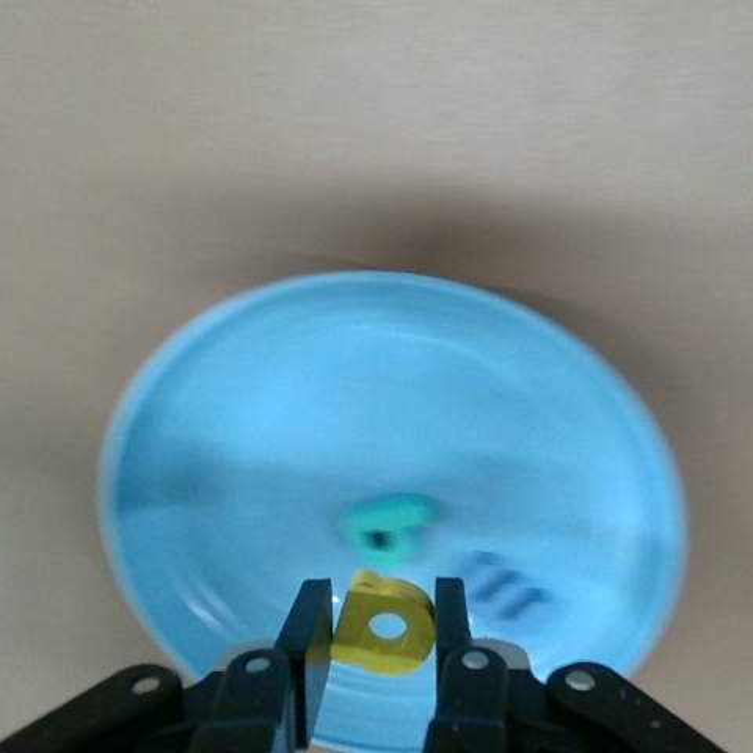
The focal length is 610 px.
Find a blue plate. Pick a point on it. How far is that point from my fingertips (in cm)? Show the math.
Where the fingertips would meet: at (380, 613), depth ≈ 16.4 cm
Blue plate: at (226, 408), depth ≈ 21.7 cm
Forward = object depth − fingertip depth = 21.7 − 16.4 = 5.3 cm
Right of the fingertips ≈ -5.8 cm
Down from the fingertips ≈ -5.3 cm
Straight-line distance = √(forward² + right² + down²) = √(5.3² + (-5.8)² + (-5.3)²) = 9.5 cm
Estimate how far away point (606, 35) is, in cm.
17.2
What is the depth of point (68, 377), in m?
0.227
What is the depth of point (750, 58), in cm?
17.1
